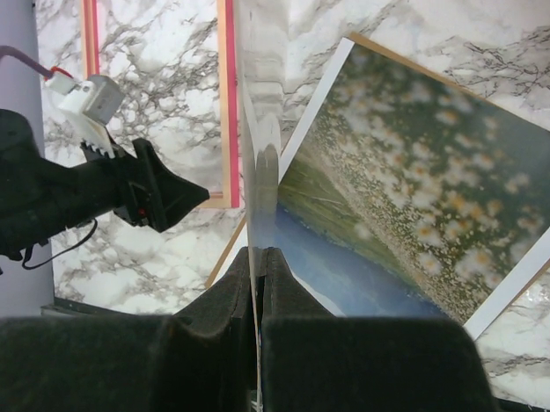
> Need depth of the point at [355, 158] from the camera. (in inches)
approximately 15.9 inches
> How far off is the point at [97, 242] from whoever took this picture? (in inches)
approximately 26.6 inches
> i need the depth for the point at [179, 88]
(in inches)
approximately 21.3 inches
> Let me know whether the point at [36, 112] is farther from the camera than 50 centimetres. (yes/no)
yes
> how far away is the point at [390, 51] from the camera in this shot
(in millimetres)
approximately 380 millimetres
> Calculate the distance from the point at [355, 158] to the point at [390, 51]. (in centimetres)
approximately 12.3 centimetres
